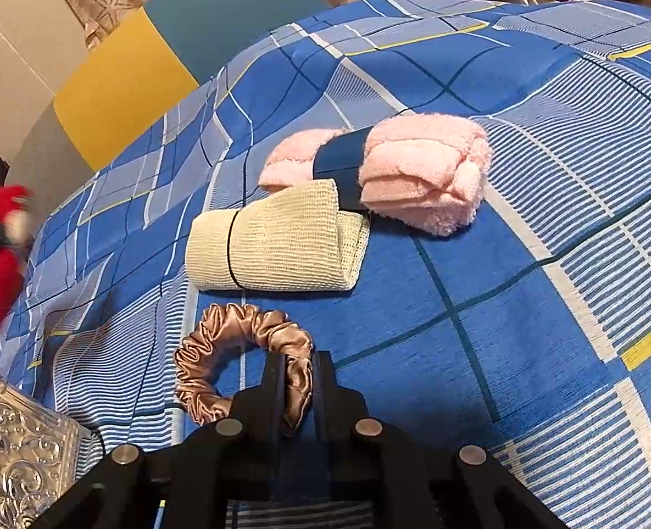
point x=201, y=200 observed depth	28.7 centimetres
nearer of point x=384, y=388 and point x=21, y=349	point x=384, y=388
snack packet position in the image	not in the image
